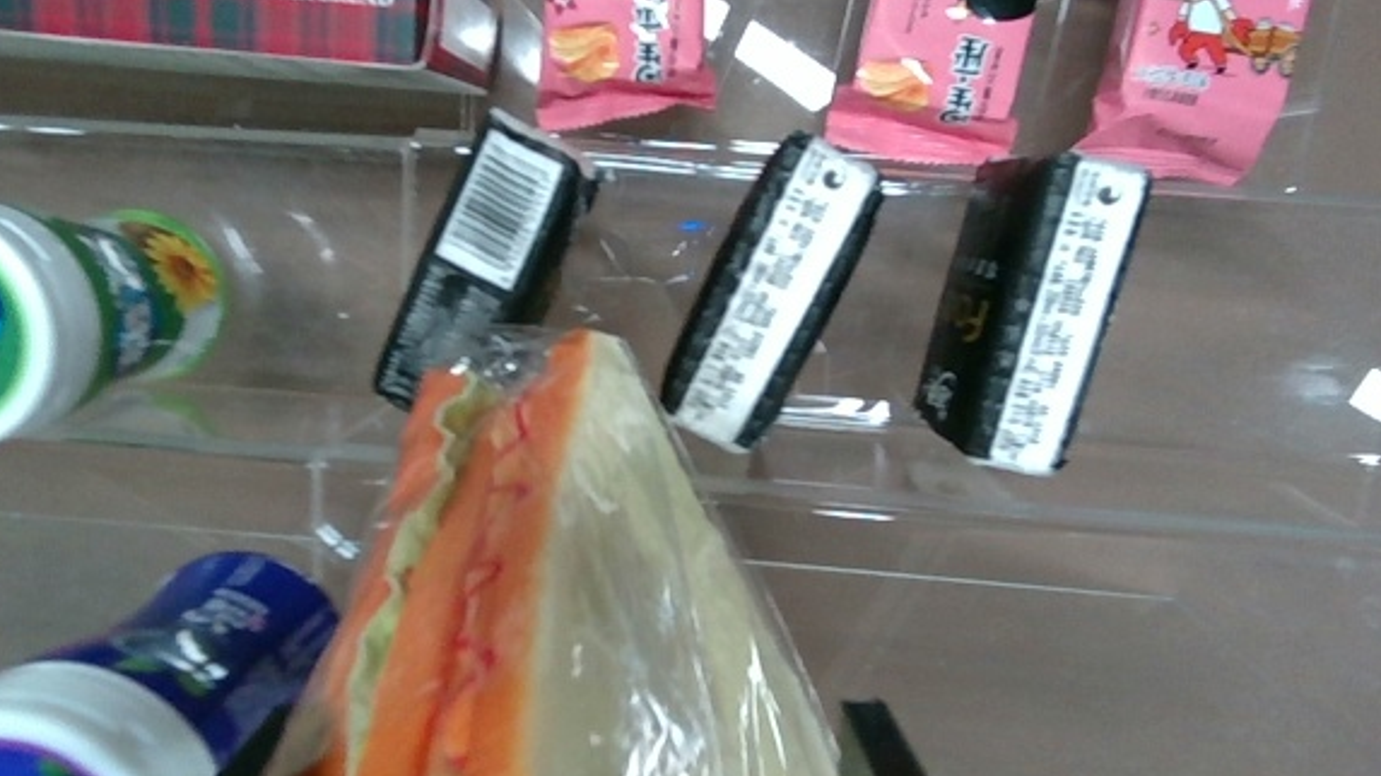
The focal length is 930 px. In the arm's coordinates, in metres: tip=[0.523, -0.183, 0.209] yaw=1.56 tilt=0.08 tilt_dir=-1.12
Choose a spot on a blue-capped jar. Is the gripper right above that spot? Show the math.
Blue-capped jar: at (61, 748)
Going straight down, the gripper lands at: (591, 715)
Offset right in the picture ≈ -0.083 m
Offset up in the picture ≈ 0.001 m
Picture right, in the arm's axes = (cos(yaw), sin(yaw)) = (cos(1.56), sin(1.56)) = (0.011, 1.000)
Picture up, in the arm's axes = (-sin(yaw), cos(yaw)) = (-1.000, 0.011)
Move = offset right × picture right + offset up × picture up = -0.083 × (0.011, 1.000) + 0.001 × (-1.000, 0.011) = (-0.002, -0.083) m
Target = tip + move = (0.523, -0.183) + (-0.002, -0.083) = (0.521, -0.266) m
Distance to move = √((-0.002)² + (-0.083)²) = 0.083 m
Lined up (within 0.02 m)? 0.083 ≥ 0.02, so no
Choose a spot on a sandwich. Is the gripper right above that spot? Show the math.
Sandwich: at (567, 649)
Going straight down, the gripper lands at: (591, 715)
Offset right in the picture ≈ -0.001 m
Offset up in the picture ≈ 0.018 m
Picture right, in the arm's axes = (cos(yaw), sin(yaw)) = (cos(1.56), sin(1.56)) = (0.011, 1.000)
Picture up, in the arm's axes = (-sin(yaw), cos(yaw)) = (-1.000, 0.011)
Move = offset right × picture right + offset up × picture up = -0.001 × (0.011, 1.000) + 0.018 × (-1.000, 0.011) = (-0.018, -0.001) m
Target = tip + move = (0.523, -0.183) + (-0.018, -0.001) = (0.505, -0.184) m
Distance to move = √((-0.018)² + (-0.001)²) = 0.018 m
Lined up (within 0.02 m)? 0.018 < 0.02, so yes
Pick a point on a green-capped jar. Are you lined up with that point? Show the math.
Green-capped jar: at (3, 324)
Going straight down, the gripper lands at: (591, 715)
Offset right in the picture ≈ -0.133 m
Offset up in the picture ≈ 0.064 m
Picture right, in the arm's axes = (cos(yaw), sin(yaw)) = (cos(1.56), sin(1.56)) = (0.011, 1.000)
Picture up, in the arm's axes = (-sin(yaw), cos(yaw)) = (-1.000, 0.011)
Move = offset right × picture right + offset up × picture up = -0.133 × (0.011, 1.000) + 0.064 × (-1.000, 0.011) = (-0.065, -0.132) m
Target = tip + move = (0.523, -0.183) + (-0.065, -0.132) = (0.458, -0.315) m
Distance to move = √((-0.065)² + (-0.132)²) = 0.147 m
Lined up (within 0.02 m)? 0.147 ≥ 0.02, so no
